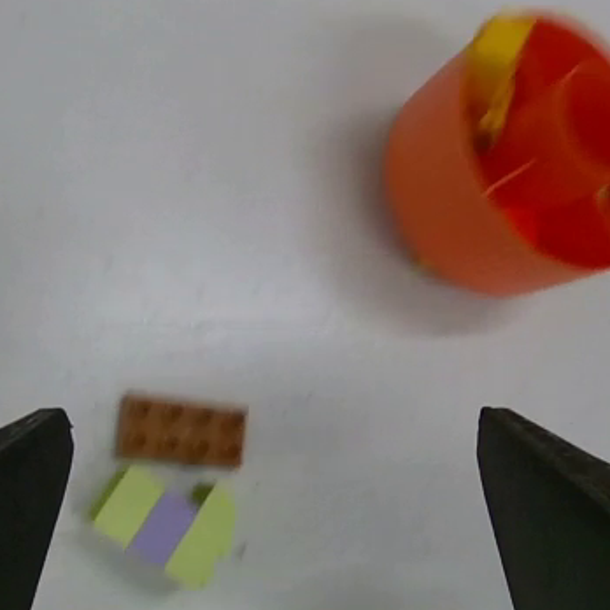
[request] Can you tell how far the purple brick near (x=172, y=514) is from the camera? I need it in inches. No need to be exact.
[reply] 12
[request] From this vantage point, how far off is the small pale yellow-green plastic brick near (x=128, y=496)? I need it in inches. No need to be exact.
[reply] 12
